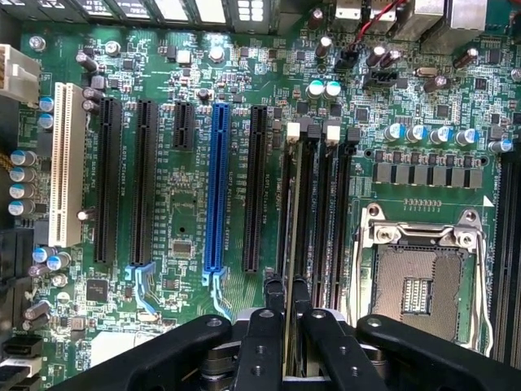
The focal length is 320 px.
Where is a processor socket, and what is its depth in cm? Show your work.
Position in the image: (419, 281)
Edges: (374, 283), (456, 295)
Size in the image = √((456 − 374)² + (295 − 283)²) = 83 px
True size ≈ 4.8 cm
Distance = focal length × true size ÷ size in the image = 320 × 4.8 ÷ 83 = 18.5 cm
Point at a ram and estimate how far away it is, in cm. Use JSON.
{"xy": [293, 221], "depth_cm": 17.3}
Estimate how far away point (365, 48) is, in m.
0.177
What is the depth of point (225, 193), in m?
0.177
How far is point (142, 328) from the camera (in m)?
0.182
